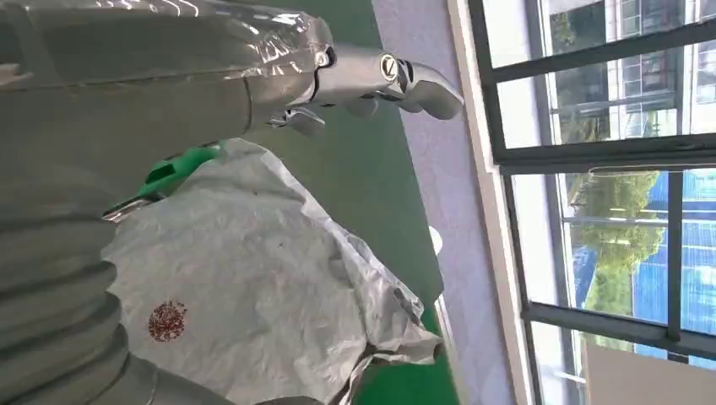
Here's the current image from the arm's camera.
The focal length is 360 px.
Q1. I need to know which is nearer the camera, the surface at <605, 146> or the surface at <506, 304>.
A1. the surface at <605, 146>

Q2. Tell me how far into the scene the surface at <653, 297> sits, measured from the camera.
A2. 8.0 feet

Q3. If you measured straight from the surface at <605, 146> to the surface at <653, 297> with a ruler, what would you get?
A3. 3.7 feet

